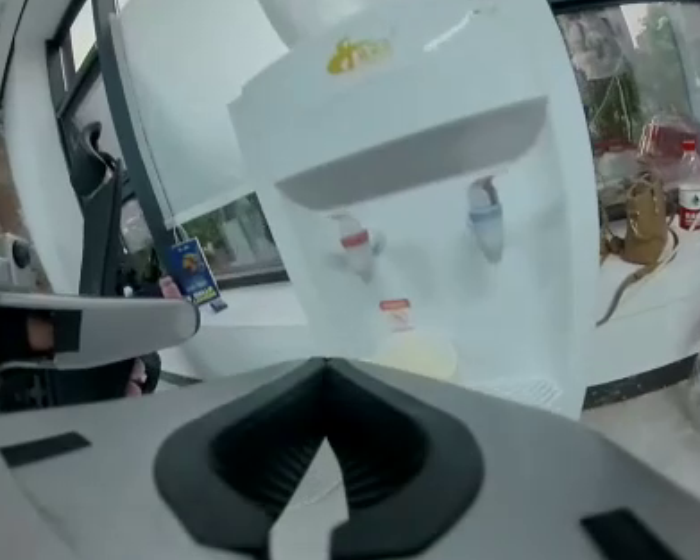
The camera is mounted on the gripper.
What distance is the dispenser seen at (437,206) from the camera at? -> 228 mm
From this vantage point, how far off is pixel (362,244)? -> 242 mm
What's the range from the camera to pixel (337,349)? -> 325 mm
Find the distance between pixel (419,265) and the dispenser seen at (437,206). -> 64 mm
Of the two, pixel (145,237) and pixel (419,265), which is closest to the camera? -> pixel (419,265)
Estimate depth: pixel (210,110). -> 859 mm
